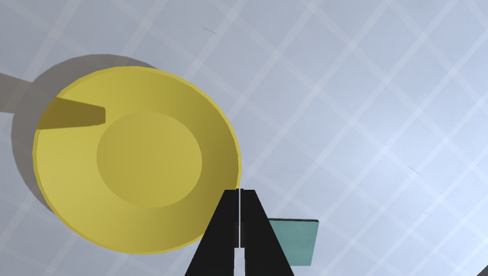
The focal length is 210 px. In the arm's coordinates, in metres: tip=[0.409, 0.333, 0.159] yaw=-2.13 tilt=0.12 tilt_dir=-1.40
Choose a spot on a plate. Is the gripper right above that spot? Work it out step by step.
Plate: pixel (135, 159)
Spot straight below the gripper: (232, 156)
Offset right in the picture: about -0.092 m
Offset up in the picture: about -0.006 m
Picture right, in the arm's axes = (cos(yaw), sin(yaw)) = (cos(-2.13), sin(-2.13)) = (-0.531, -0.848)
Picture up, in the arm's axes = (-sin(yaw), cos(yaw)) = (0.848, -0.531)
Move = offset right * picture right + offset up * picture up = -0.092 * (-0.531, -0.848) + (-0.006) * (0.848, -0.531) = (0.044, 0.081) m
Goal = tip + move = (0.409, 0.333) + (0.044, 0.081) = (0.453, 0.414) m
Length of the move = sqrt(0.044^2 + 0.081^2) = 0.092 m
Lined up (within 0.02 m)? 0.092 >= 0.02, so no
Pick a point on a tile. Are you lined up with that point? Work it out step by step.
Tile: pixel (296, 238)
Spot straight below the gripper: (232, 156)
Offset right in the picture: about 0.075 m
Offset up in the picture: about -0.106 m
Picture right, in the arm's axes = (cos(yaw), sin(yaw)) = (cos(-2.13), sin(-2.13)) = (-0.531, -0.848)
Picture up, in the arm's axes = (-sin(yaw), cos(yaw)) = (0.848, -0.531)
Move = offset right * picture right + offset up * picture up = 0.075 * (-0.531, -0.848) + (-0.106) * (0.848, -0.531) = (-0.130, -0.007) m
Goal = tip + move = (0.409, 0.333) + (-0.130, -0.007) = (0.279, 0.326) m
Length of the move = sqrt((-0.130)^2 + (-0.007)^2) = 0.130 m
Lined up (within 0.02 m)? 0.130 >= 0.02, so no
